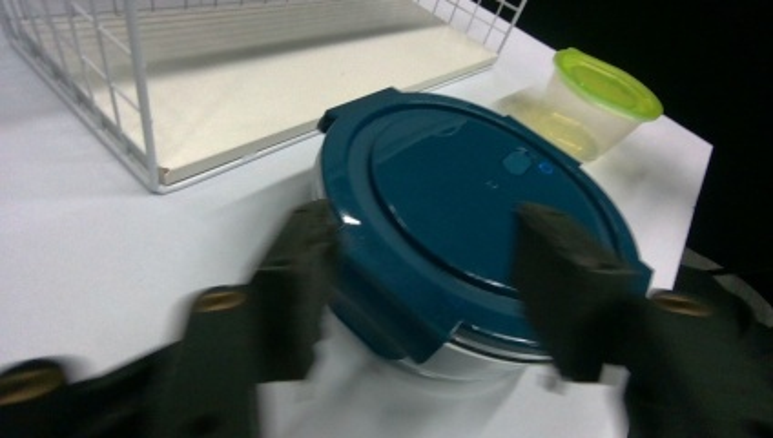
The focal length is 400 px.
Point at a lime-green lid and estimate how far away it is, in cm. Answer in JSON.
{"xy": [629, 95], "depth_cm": 35.8}
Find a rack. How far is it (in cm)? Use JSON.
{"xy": [199, 81], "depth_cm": 25.3}
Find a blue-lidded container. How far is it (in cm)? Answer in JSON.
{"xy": [432, 166], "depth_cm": 17.1}
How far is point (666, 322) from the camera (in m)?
0.06
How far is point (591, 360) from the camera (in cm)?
7.6
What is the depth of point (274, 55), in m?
0.30
